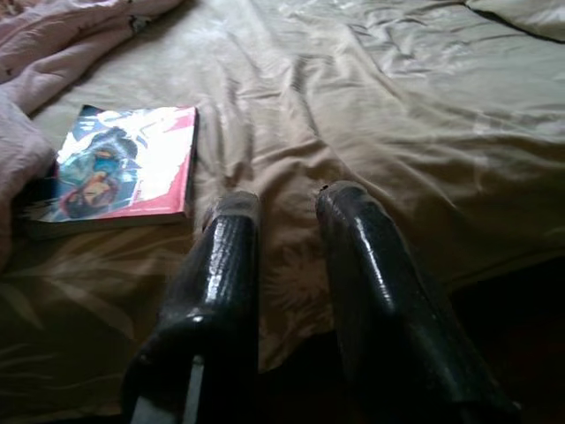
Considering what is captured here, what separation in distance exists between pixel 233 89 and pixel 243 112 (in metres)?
0.076

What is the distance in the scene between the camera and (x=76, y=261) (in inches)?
12.85

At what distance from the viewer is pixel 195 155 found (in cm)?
41.9

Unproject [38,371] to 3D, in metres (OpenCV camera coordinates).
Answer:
(-0.233, 0.160, 0.341)

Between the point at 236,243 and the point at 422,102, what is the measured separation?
517mm

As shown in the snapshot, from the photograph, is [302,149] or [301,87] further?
[301,87]

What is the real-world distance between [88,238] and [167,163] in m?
0.113

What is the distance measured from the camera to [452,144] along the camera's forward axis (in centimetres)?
43.2

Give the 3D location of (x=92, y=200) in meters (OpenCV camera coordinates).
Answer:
(-0.185, -0.006, 0.349)

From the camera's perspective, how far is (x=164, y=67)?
2.018ft

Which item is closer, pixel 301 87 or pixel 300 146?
pixel 300 146

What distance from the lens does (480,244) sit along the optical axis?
0.455 m

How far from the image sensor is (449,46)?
26.87 inches

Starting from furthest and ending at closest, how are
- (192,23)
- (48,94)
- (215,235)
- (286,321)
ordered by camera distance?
(192,23), (48,94), (286,321), (215,235)

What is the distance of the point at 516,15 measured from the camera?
2.362 ft

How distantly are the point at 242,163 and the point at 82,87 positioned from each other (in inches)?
13.63

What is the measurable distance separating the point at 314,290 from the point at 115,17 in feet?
2.076

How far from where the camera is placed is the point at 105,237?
0.335 metres

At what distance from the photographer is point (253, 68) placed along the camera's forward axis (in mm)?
603

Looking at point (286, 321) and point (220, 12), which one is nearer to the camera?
point (286, 321)

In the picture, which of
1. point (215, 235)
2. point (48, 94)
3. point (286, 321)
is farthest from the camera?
point (48, 94)

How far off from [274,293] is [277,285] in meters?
0.010

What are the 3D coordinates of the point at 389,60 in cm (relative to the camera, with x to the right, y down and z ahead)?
(19.7, -26.1, 62.6)
